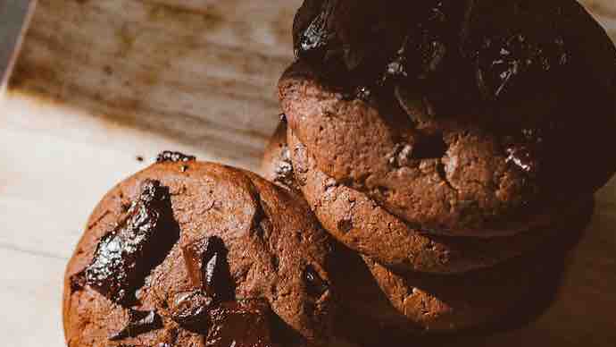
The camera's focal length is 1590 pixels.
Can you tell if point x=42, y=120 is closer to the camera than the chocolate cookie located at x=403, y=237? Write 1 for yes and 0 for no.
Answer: 0
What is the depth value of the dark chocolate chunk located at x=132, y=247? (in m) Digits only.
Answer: 0.413
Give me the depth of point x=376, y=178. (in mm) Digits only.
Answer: 381
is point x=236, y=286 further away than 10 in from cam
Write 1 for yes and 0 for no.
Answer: 1
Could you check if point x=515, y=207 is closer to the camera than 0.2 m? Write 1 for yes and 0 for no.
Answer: 0
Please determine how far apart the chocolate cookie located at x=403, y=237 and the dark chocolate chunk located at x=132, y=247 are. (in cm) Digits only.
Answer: 7.2
